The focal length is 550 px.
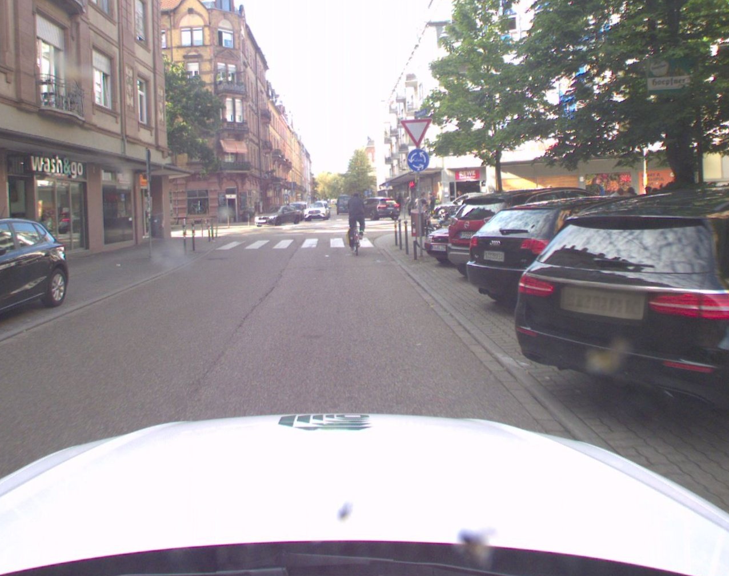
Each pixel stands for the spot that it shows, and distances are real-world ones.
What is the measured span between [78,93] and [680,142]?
16.8 metres

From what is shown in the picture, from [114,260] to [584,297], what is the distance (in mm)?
14392

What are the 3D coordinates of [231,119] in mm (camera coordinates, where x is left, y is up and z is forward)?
(13233, 16311, 51402)

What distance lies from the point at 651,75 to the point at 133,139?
1764 centimetres

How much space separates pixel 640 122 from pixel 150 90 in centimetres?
1962

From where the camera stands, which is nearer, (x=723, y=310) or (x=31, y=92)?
(x=723, y=310)

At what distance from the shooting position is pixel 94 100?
17592mm

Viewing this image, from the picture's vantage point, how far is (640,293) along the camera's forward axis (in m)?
3.63

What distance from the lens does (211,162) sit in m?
41.0

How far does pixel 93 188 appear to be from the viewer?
57.1ft

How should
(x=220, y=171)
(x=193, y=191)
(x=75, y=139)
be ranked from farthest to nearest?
1. (x=193, y=191)
2. (x=220, y=171)
3. (x=75, y=139)

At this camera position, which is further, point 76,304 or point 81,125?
point 81,125

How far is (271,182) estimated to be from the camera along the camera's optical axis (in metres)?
61.2

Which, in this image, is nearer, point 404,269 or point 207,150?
point 404,269

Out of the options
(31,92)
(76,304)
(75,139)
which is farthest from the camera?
(75,139)

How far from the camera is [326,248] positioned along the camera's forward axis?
1819 cm

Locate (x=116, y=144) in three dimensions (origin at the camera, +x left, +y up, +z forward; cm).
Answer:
(935, 527, 1944)

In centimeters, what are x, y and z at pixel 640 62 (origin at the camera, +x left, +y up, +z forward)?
(-667, 547, 1350)

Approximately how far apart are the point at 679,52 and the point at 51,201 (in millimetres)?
15732

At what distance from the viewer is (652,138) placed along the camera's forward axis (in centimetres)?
1236

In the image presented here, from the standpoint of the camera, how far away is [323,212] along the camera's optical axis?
47.6 m

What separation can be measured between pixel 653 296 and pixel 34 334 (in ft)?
21.7

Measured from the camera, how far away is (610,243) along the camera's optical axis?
5107 millimetres
